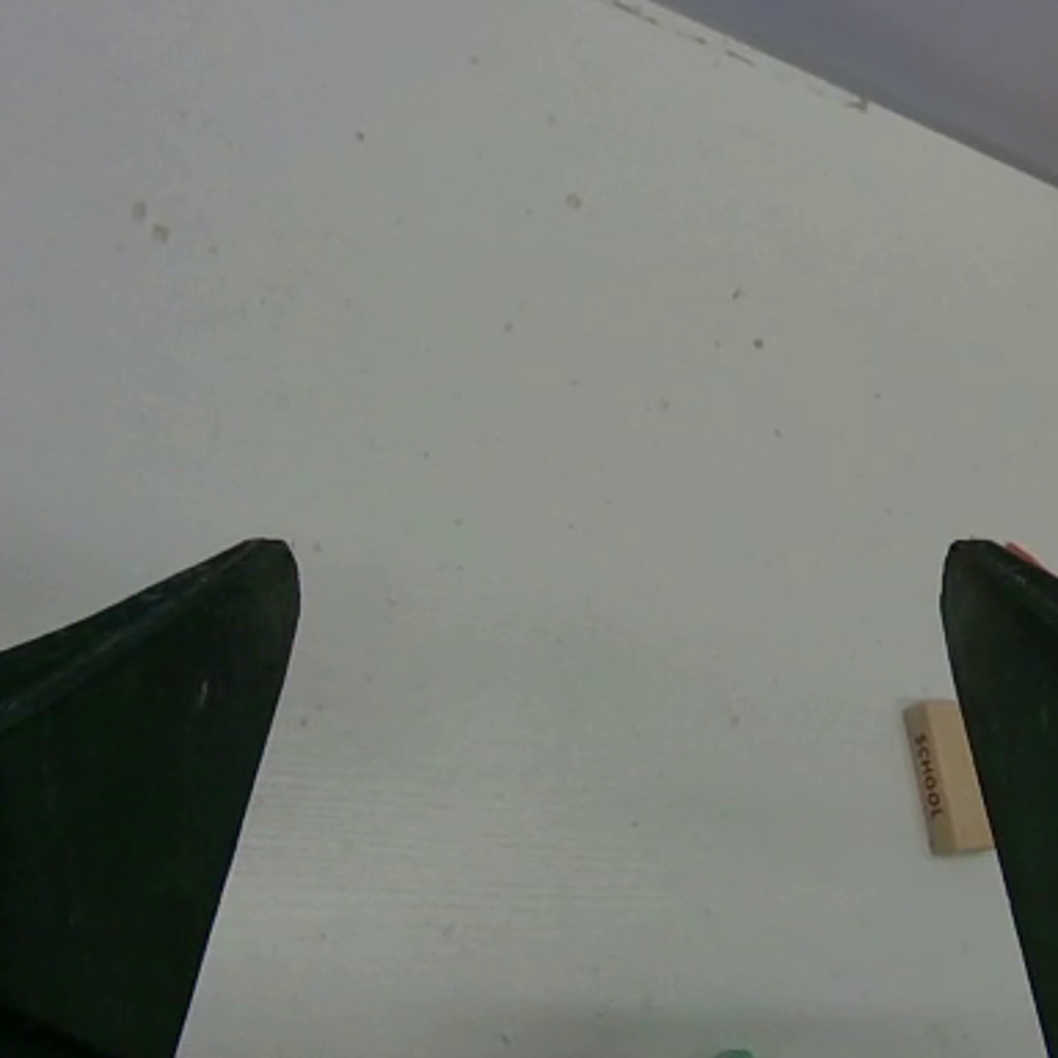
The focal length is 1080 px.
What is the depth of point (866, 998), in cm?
38.8
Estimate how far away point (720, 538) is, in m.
0.45
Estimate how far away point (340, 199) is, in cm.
42.8
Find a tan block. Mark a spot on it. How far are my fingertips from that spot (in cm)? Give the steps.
Where the fingertips would meet: at (608, 615), depth ≈ 14.8 cm
Tan block: at (946, 775), depth ≈ 43.4 cm
Forward = object depth - fingertip depth = 43.4 - 14.8 = 28.6 cm
Right of the fingertips ≈ 12.1 cm
Down from the fingertips ≈ 11.3 cm
Distance = √(forward² + right² + down²) = √(28.6² + 12.1² + 11.3²) = 33.0 cm
